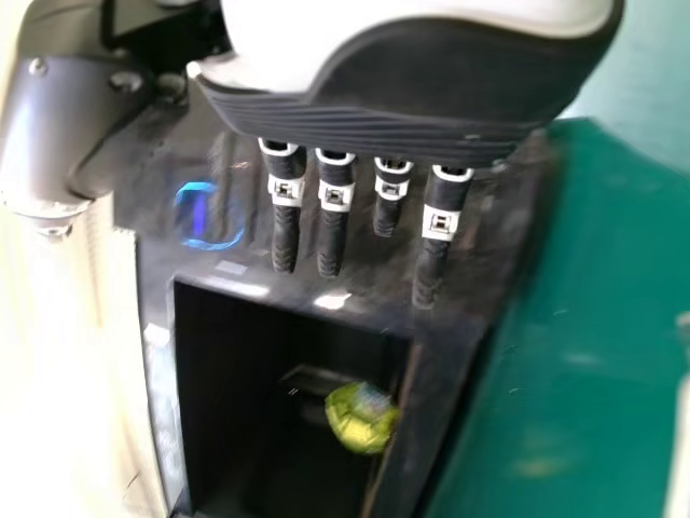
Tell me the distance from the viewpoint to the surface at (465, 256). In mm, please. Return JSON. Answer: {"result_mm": 193}
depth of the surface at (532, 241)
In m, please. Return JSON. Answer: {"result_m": 0.189}
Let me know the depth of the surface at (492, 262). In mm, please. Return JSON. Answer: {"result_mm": 191}
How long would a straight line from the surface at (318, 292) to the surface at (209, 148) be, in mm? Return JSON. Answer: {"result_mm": 93}
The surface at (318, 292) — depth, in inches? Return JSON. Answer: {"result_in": 8.3}
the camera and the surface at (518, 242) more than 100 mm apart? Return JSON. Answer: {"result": true}
